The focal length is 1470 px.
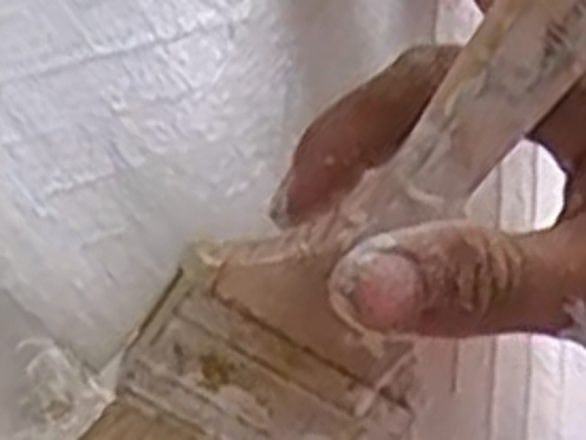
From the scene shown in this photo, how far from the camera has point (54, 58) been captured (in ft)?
1.054

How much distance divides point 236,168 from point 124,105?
0.033m

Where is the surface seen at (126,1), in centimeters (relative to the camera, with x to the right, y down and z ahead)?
(-3.8, -5.0, 33.5)

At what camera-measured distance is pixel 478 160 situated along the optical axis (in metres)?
0.304

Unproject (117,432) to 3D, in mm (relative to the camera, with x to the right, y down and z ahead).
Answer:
(-36, 44, 302)

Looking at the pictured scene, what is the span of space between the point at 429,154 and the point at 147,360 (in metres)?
0.072

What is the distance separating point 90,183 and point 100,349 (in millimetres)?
36

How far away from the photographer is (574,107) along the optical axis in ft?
1.024

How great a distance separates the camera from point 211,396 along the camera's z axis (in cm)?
30.6

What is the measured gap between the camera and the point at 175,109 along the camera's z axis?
0.339 metres

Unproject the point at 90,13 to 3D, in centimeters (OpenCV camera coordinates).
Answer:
(-4.5, -4.6, 32.8)

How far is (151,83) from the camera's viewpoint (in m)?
0.336

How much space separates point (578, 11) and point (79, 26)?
10.9cm

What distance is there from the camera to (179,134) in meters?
0.339

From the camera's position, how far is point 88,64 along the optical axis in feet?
1.069

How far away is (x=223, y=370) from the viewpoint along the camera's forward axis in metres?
0.305
